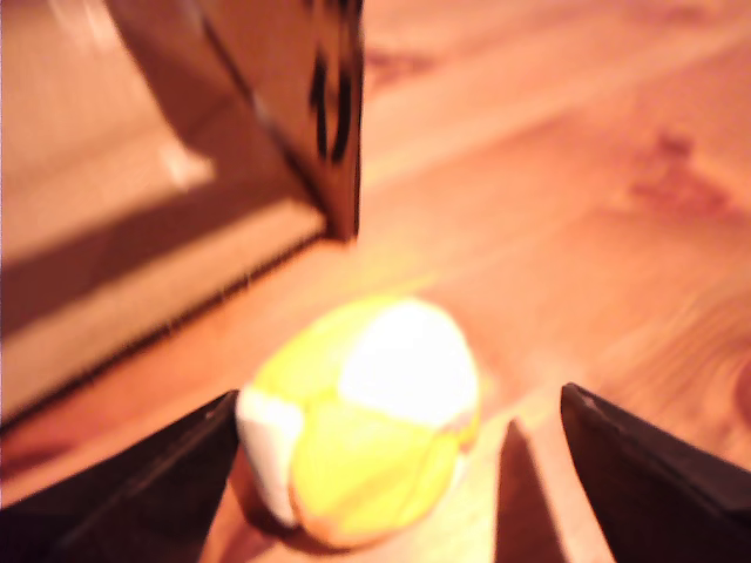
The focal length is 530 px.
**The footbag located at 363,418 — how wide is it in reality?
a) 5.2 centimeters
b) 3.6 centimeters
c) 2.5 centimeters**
a) 5.2 centimeters

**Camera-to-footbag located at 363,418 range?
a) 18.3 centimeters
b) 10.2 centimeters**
b) 10.2 centimeters

